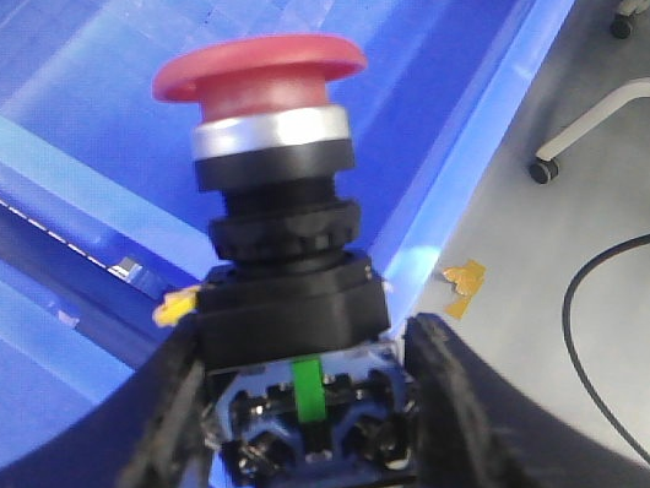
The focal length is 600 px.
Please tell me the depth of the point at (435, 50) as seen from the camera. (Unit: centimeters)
44.5 centimeters or so.

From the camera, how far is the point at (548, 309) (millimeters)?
Somewhere near 1214 millimeters.

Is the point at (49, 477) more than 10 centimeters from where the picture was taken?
No.

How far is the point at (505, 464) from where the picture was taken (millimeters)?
I'd estimate 72 millimeters.

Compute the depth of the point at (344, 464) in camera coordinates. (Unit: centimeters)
The camera is 10.7 centimeters from the point at (344, 464).

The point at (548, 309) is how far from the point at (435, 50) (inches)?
Best guess: 35.1 inches.

